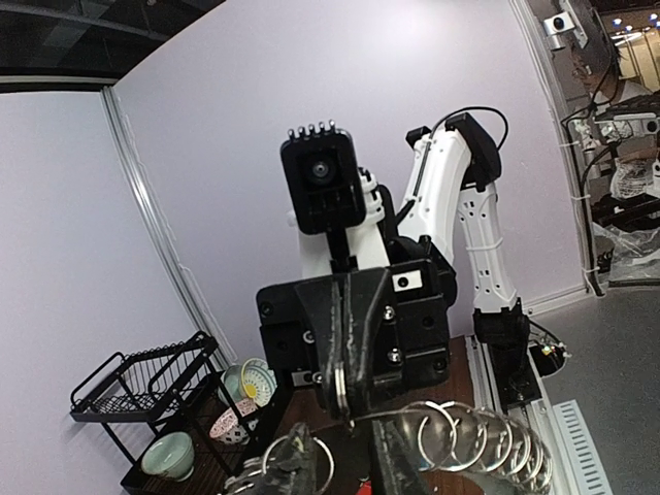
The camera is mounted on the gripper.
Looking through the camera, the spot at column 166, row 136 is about 79.8 cm away.
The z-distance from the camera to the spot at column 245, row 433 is 57.5 cm.
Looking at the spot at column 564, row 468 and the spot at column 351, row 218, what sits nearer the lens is the spot at column 351, row 218.
